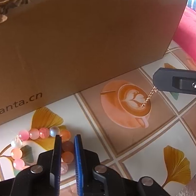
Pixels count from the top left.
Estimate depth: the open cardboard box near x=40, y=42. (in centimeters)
8.5
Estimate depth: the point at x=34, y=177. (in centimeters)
6.6
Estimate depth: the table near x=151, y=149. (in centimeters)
13.7
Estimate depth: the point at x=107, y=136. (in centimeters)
13.8
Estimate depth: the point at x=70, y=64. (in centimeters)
11.9
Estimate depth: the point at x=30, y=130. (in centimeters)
12.1
